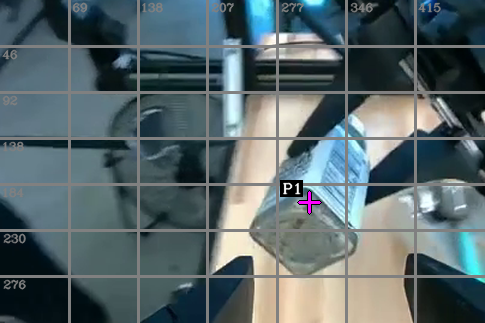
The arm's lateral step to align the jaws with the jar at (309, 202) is 6 mm to the left.
